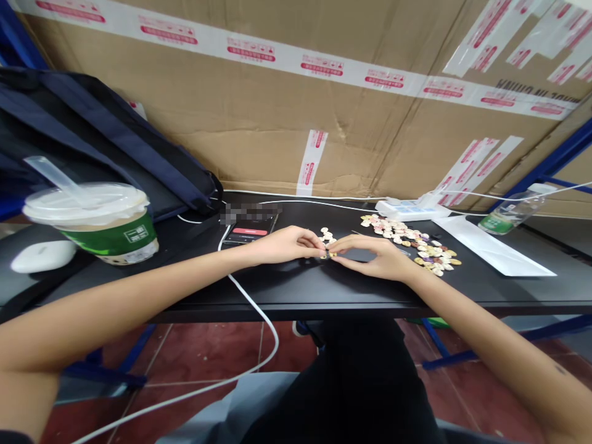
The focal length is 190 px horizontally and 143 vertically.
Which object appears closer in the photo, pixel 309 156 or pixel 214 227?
pixel 214 227

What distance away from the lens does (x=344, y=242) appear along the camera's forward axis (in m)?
0.294

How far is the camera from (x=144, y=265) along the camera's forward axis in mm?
322

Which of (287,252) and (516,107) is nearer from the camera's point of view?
(287,252)

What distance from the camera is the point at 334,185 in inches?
21.87

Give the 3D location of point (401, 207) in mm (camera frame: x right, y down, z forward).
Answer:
(280, -52, 498)

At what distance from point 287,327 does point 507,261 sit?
3.108 ft

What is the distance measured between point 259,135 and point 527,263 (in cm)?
68.6

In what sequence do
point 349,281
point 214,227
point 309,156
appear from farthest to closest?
point 309,156 → point 214,227 → point 349,281

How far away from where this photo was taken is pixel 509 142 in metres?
0.466

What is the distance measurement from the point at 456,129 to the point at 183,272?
0.656m

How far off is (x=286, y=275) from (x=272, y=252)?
0.092 metres

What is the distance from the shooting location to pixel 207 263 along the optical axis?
0.230 meters

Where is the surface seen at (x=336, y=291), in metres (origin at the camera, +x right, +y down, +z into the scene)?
(0.066, 0.145, 0.307)

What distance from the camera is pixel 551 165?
49.6cm

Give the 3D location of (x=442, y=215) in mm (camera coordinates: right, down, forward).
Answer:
(414, -25, 524)

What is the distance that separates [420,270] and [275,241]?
212 millimetres

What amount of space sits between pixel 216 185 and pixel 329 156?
300mm

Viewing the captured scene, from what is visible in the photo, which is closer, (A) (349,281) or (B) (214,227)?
(A) (349,281)

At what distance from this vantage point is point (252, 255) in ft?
0.808

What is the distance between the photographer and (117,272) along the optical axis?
0.300m

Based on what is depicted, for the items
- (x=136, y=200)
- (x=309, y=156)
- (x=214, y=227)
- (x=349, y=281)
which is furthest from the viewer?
(x=309, y=156)

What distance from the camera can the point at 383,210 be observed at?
51.2 centimetres
